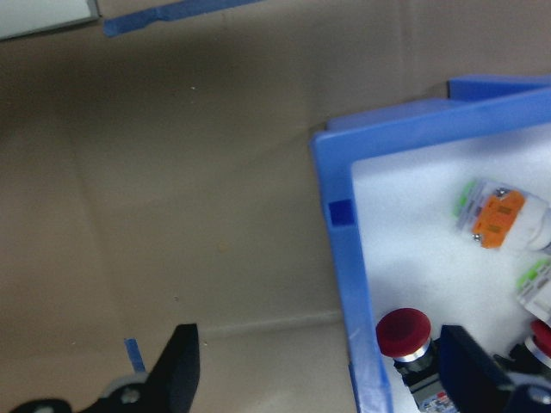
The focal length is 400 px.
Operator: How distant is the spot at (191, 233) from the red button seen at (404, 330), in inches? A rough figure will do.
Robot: 7 in
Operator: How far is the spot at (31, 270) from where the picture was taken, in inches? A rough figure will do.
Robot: 12 in
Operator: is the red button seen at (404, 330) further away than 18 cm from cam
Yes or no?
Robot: yes
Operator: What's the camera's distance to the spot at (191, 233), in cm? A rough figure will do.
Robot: 30 cm
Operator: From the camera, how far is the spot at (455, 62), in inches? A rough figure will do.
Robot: 10 in
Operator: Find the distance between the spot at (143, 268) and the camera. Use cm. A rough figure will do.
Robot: 31 cm
